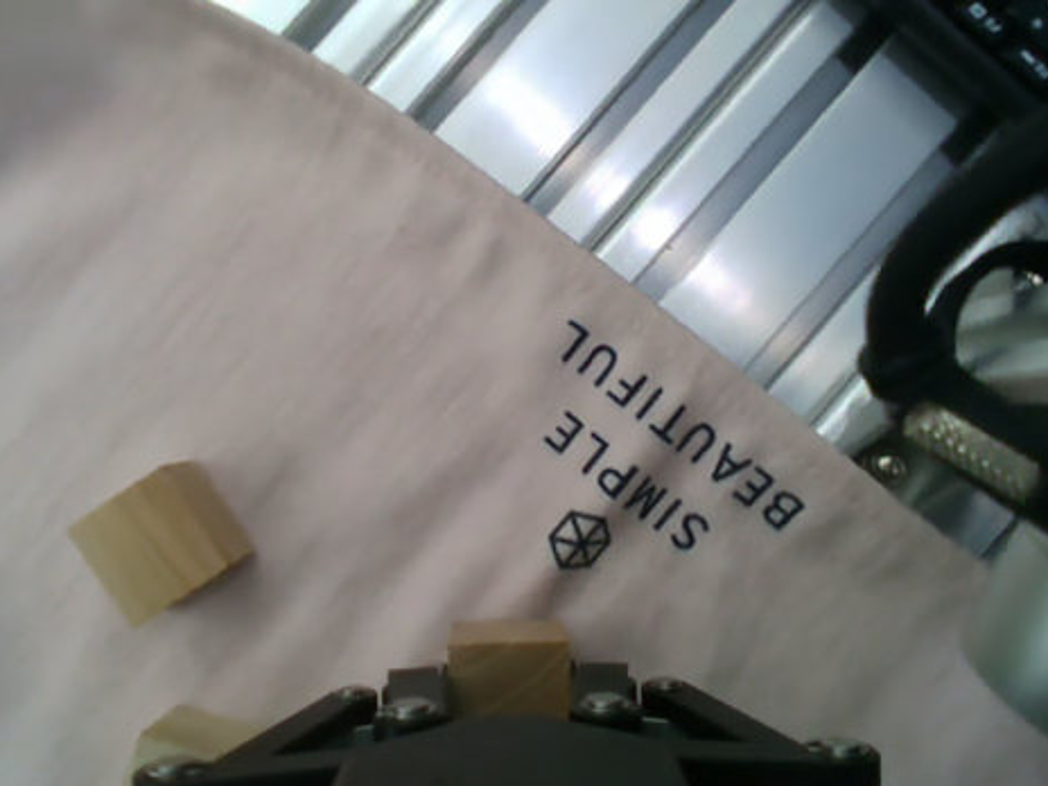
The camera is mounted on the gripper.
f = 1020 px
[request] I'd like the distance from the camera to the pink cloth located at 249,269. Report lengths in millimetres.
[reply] about 282 millimetres
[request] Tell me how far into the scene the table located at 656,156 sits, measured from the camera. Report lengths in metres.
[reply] about 0.289 metres
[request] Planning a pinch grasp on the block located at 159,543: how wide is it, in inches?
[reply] about 1.4 inches
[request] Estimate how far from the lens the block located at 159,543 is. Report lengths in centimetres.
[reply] about 25.3 centimetres
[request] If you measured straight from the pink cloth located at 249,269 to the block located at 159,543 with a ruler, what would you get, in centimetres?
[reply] about 7.8 centimetres
